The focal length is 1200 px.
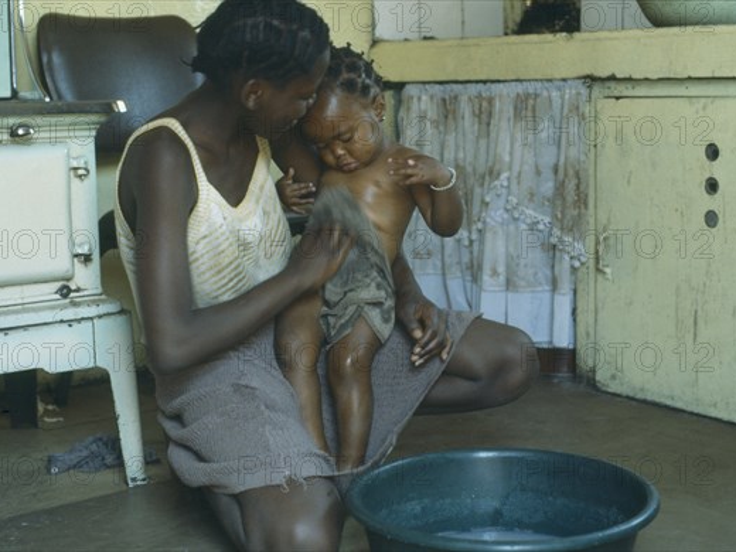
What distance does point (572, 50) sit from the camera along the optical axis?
3623 mm

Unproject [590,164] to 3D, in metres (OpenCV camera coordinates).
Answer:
(0.68, -0.34, 3.64)

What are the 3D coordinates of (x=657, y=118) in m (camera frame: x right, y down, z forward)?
(0.82, -0.45, 3.40)

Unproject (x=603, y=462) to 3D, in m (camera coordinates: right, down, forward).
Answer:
(0.46, 0.36, 2.33)

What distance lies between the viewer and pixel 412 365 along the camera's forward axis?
2747 millimetres

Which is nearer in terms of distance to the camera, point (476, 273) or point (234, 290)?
point (234, 290)

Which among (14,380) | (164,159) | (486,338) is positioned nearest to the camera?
(164,159)

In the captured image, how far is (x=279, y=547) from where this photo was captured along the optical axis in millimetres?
2224

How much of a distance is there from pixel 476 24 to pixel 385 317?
2193 millimetres

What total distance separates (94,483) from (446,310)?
0.97 metres

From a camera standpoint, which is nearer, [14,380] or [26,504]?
[26,504]

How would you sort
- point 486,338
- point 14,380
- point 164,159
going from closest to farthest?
point 164,159 → point 486,338 → point 14,380

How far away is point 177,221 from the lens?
2317 millimetres

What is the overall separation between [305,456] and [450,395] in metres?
0.58

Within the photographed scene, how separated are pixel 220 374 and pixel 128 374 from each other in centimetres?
43

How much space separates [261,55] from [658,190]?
1528 mm

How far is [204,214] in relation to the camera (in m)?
2.42

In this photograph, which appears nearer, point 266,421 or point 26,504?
point 266,421

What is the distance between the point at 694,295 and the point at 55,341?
174 cm

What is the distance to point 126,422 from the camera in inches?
112

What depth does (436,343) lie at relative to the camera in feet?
8.93

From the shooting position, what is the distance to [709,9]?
323cm

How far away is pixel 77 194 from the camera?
9.03 feet
